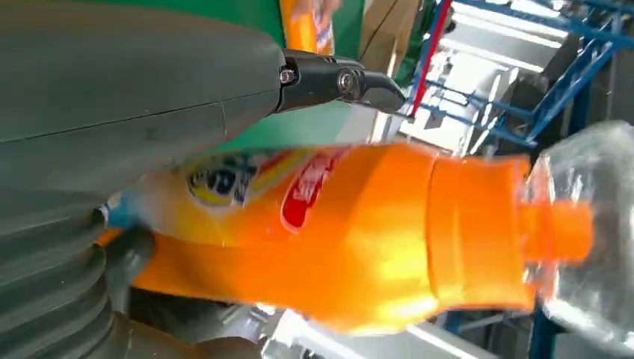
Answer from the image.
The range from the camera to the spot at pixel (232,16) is 39.9 centimetres.
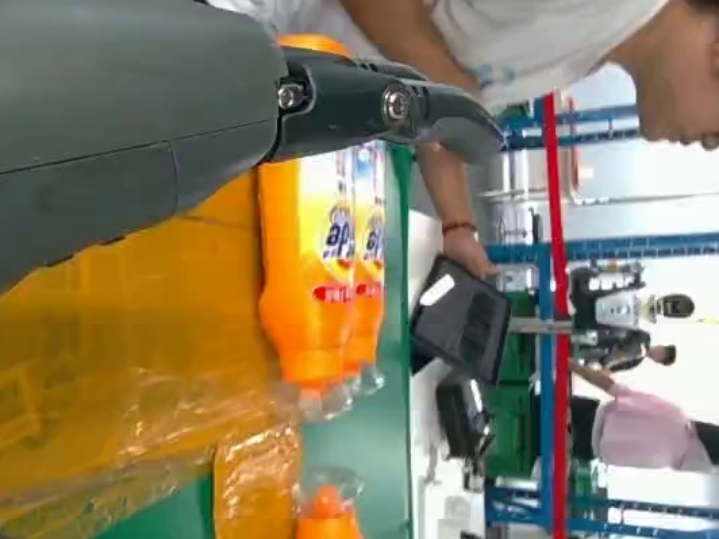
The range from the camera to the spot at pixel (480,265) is 95.7 centimetres.
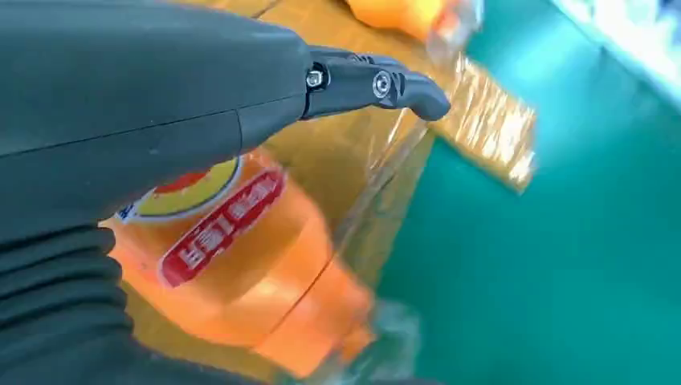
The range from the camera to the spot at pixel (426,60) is 34.3 centimetres.
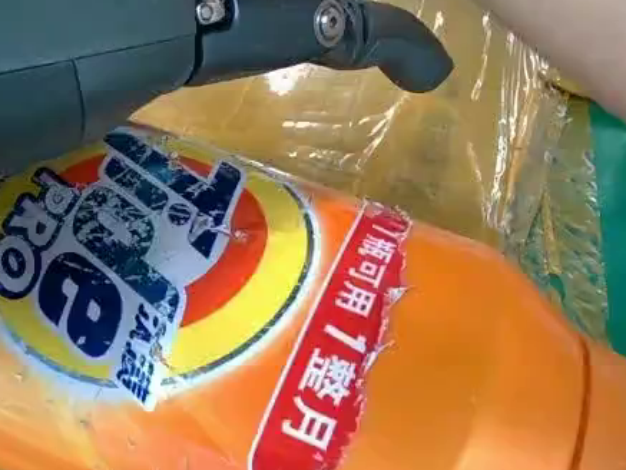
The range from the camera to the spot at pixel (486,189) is 22.0 centimetres.
